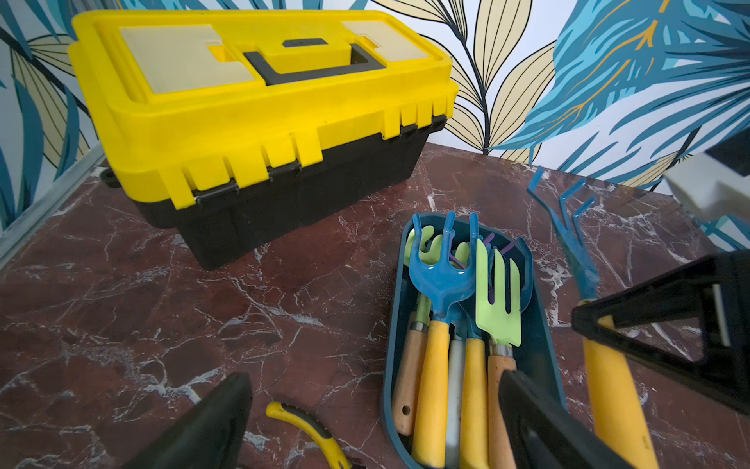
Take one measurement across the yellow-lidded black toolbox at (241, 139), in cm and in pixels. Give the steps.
Physical size: about 33.3 cm
Edge pixels: (101, 140), (425, 139)
Size in the image = sqrt((425 - 101)^2 + (140 - 139)^2) = 324 px
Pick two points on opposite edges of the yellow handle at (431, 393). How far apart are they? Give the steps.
Physical size: about 2.4 cm
Edge pixels: (419, 393), (447, 395)
Size in the image = sqrt((447 - 419)^2 + (395 - 393)^2) = 28 px
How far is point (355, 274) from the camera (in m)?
0.332
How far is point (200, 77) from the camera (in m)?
0.194
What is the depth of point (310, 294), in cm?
30.5
